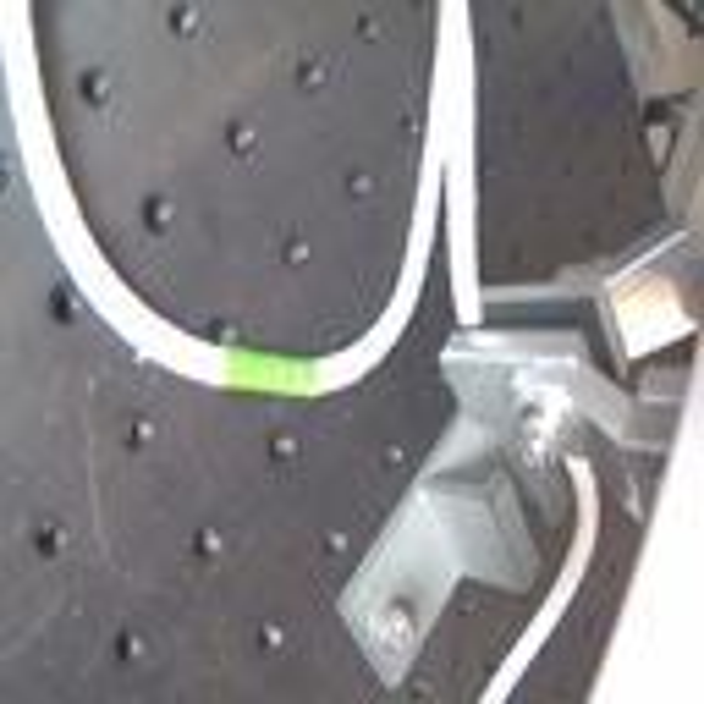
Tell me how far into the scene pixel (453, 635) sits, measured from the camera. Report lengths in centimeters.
17.1
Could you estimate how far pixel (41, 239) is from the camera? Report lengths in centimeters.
10.4
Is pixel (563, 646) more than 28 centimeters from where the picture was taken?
No.
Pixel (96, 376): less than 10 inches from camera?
Yes.
